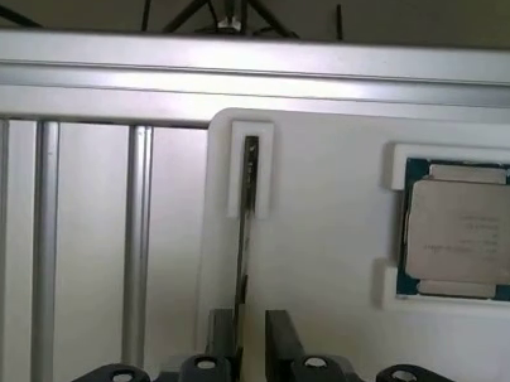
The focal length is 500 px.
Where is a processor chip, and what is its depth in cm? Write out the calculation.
Position in the image: (462, 221)
Endpoints: (457, 296), (466, 163)
Span in the image = sqrt((466 - 457)**2 + (296 - 163)**2) = 133 px
True span ~ 5.1 cm
Depth = focal length * true span / span in the image = 500 * 5.1 / 133 = 19.2 cm
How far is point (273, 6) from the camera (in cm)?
105.0
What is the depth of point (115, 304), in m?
0.21
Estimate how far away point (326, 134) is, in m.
0.20
